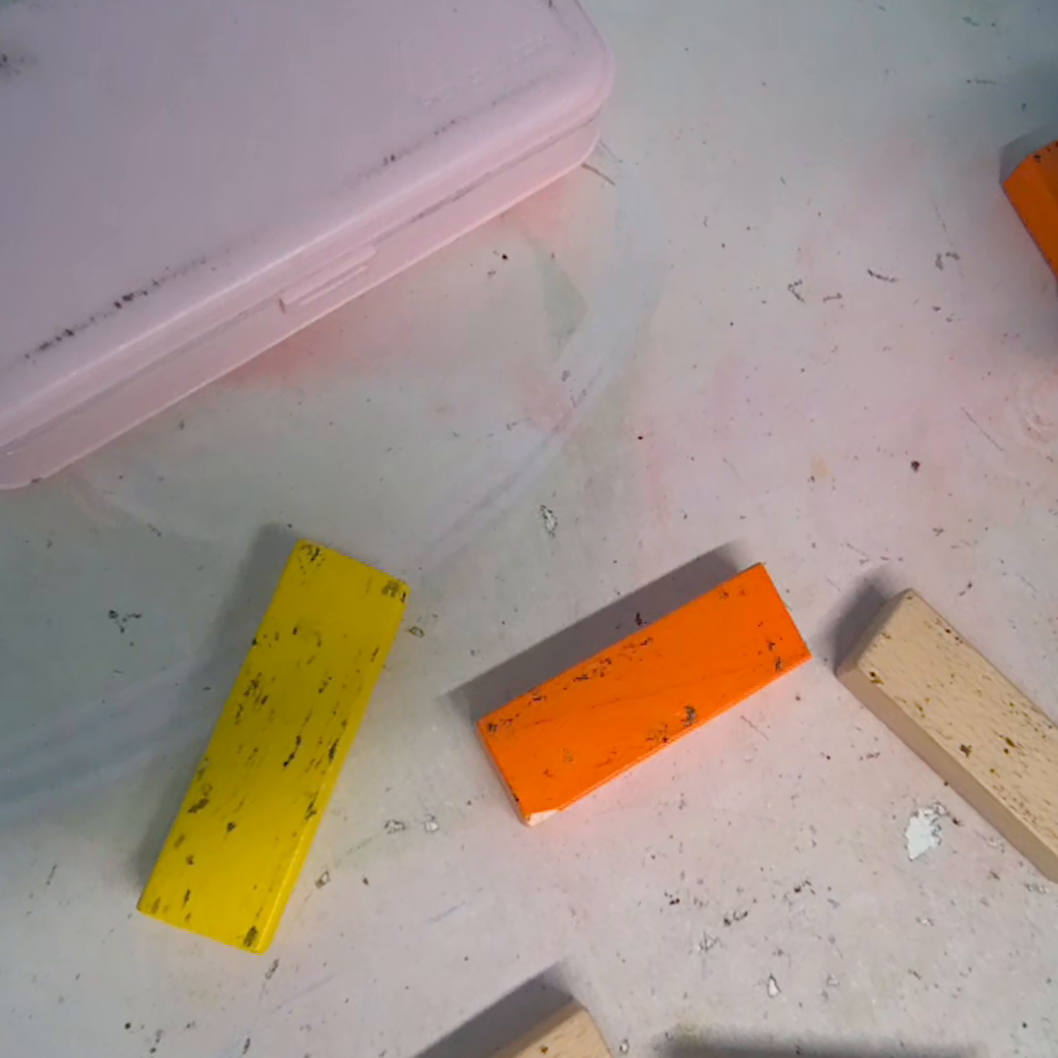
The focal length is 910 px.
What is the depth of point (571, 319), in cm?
26.1
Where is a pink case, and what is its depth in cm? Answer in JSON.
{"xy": [176, 142], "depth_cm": 21.5}
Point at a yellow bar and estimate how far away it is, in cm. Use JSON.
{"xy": [269, 742], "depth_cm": 21.4}
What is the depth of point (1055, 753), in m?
0.26
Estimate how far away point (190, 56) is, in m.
0.22
